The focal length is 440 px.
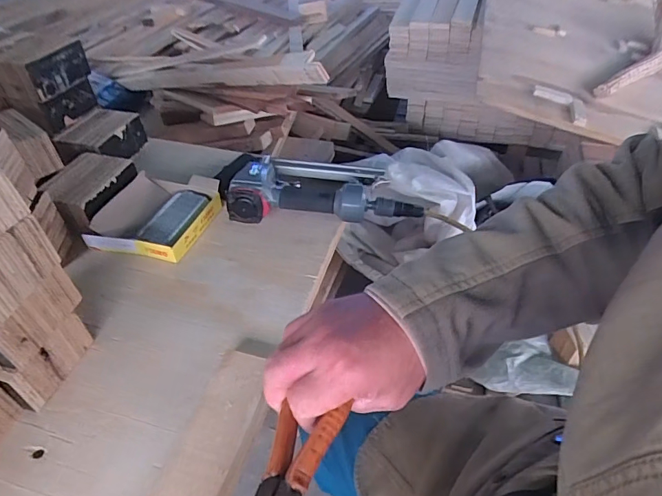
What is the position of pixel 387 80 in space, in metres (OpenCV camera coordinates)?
(0.206, -0.615, 1.599)

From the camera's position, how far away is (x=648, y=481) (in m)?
0.156

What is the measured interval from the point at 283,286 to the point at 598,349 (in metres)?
0.400

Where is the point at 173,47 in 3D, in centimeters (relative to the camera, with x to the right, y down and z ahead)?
(-65.4, -83.4, 181.3)

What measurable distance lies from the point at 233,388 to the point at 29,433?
0.202 meters

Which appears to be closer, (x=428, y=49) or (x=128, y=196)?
(x=128, y=196)

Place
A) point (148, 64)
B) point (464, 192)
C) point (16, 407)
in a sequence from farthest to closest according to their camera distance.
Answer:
1. point (148, 64)
2. point (464, 192)
3. point (16, 407)

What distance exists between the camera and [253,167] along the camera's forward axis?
0.657 metres

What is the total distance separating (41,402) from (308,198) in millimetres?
399

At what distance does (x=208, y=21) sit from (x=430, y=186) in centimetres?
132.9

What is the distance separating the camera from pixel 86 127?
2.472ft

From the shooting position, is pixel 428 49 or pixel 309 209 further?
pixel 428 49

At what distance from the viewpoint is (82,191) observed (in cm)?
61.2

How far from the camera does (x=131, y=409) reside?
447 mm

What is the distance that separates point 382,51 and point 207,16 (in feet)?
2.622

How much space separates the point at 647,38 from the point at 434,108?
78.0 centimetres

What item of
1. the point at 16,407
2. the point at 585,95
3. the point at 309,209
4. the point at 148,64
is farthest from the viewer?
the point at 148,64

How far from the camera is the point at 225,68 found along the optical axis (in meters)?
1.034

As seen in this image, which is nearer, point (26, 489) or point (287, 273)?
point (26, 489)

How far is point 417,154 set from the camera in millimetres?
1092

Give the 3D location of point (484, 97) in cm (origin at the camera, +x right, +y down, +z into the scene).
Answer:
(37.4, -36.6, 106.0)

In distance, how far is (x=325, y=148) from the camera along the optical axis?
1293 millimetres

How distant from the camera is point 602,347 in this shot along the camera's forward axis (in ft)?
0.696
